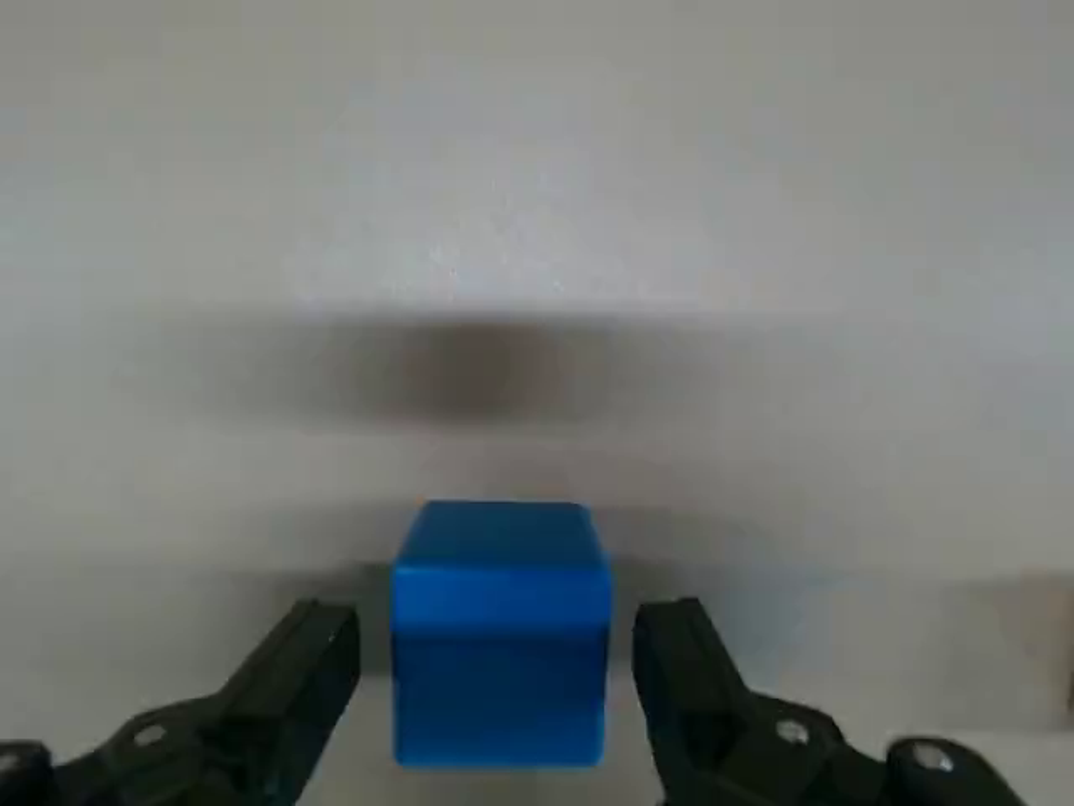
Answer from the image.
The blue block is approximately 4.7cm in width.
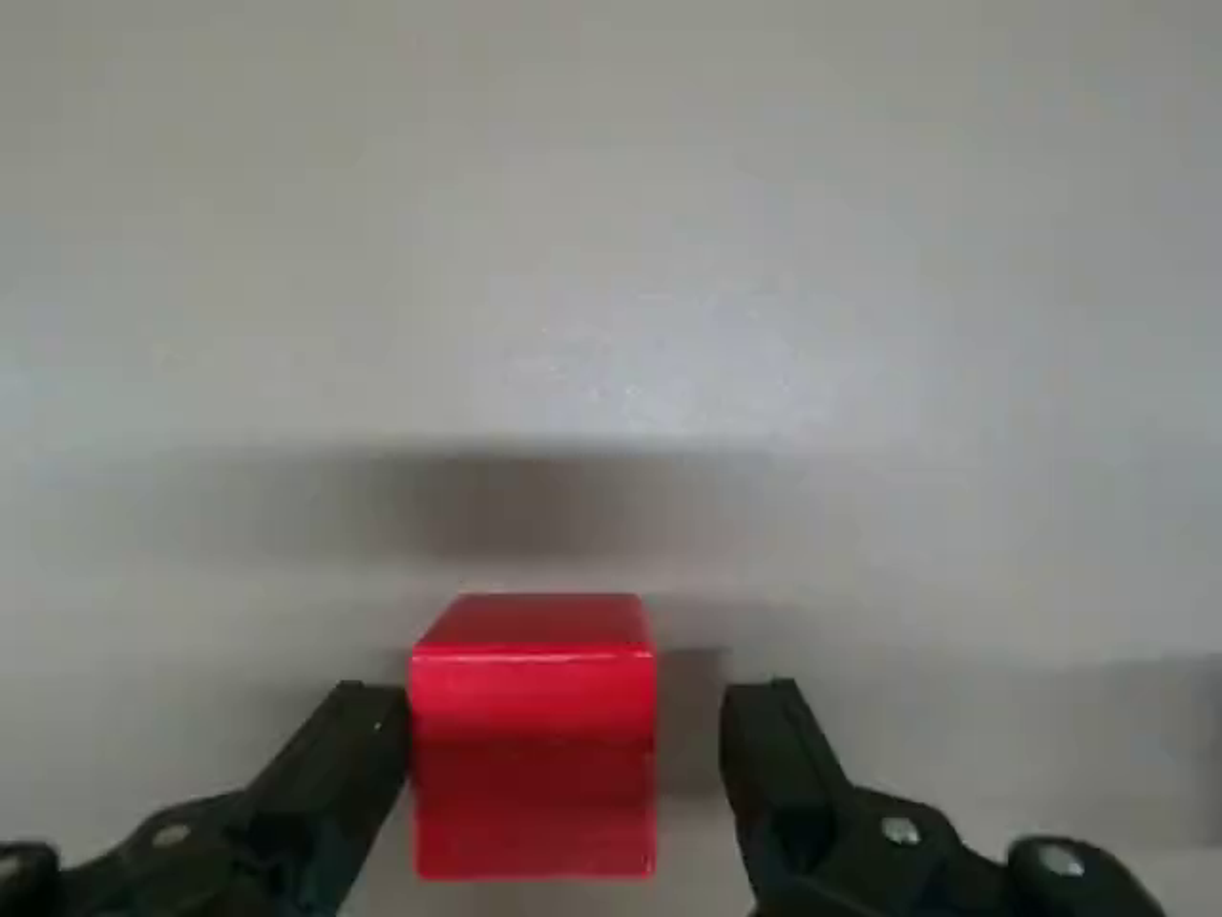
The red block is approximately 4.6cm in width.
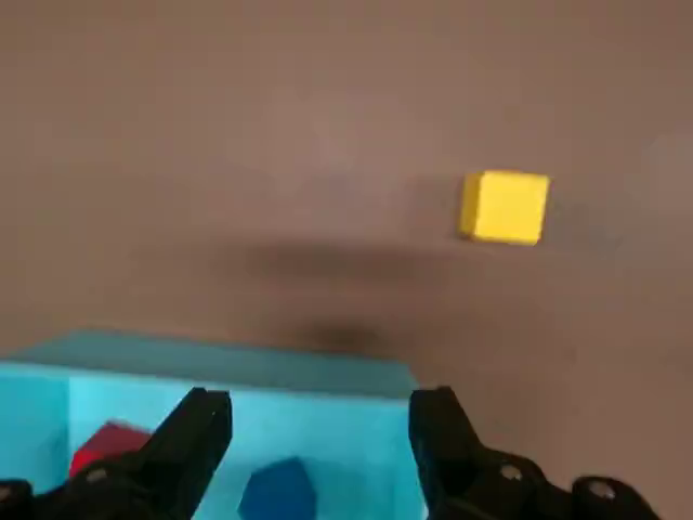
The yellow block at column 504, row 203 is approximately 6.2cm in width.
